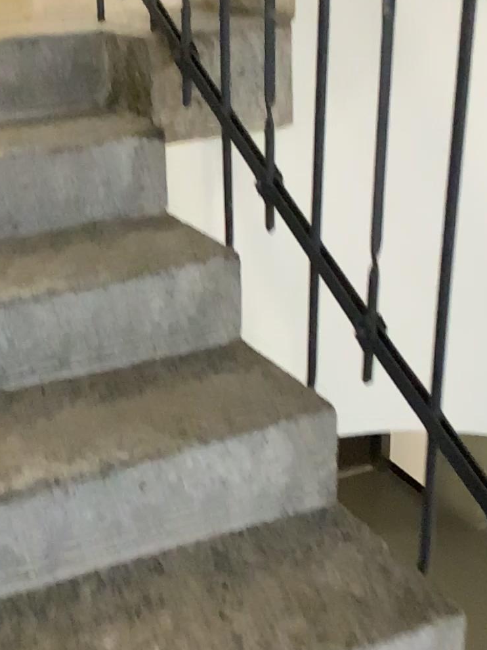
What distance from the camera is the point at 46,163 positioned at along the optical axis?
1.82m

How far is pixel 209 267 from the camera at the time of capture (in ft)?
5.63

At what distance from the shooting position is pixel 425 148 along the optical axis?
2.23 metres

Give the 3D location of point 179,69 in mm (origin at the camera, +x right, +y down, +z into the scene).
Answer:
(-113, -449, 1843)

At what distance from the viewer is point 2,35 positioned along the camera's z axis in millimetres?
2087

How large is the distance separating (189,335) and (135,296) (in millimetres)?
125

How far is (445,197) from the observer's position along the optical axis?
1.28 m

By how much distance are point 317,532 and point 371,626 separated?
222mm

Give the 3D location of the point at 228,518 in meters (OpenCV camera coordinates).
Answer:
(-0.02, 0.27, 1.46)

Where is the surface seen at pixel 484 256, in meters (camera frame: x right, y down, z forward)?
(0.56, -0.16, 2.46)

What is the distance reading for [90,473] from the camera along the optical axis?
136 cm

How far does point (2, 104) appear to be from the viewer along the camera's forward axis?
6.62ft

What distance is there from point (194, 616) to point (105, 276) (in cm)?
57

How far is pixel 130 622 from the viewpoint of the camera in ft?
4.31

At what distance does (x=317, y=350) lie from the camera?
7.51 ft
